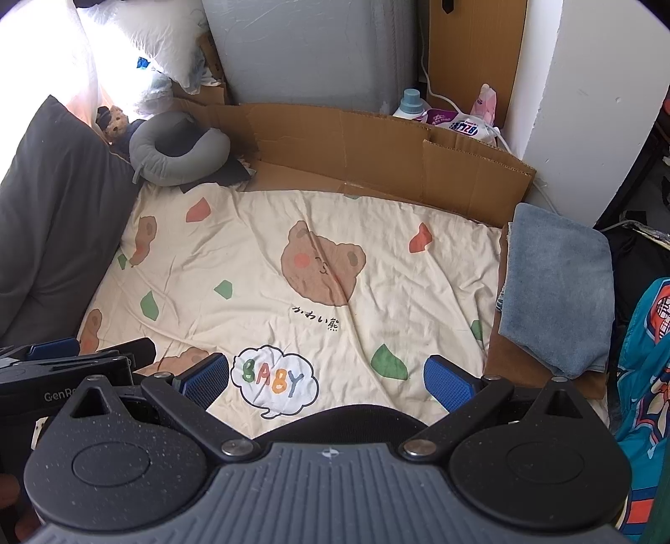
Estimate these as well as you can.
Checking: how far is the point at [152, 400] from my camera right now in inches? 3 inches
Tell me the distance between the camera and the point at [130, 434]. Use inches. 2 inches
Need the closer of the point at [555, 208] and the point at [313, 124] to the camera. The point at [555, 208]
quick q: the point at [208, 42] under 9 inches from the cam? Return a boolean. False
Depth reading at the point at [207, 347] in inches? 23 inches
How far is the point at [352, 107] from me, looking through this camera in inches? 25 inches
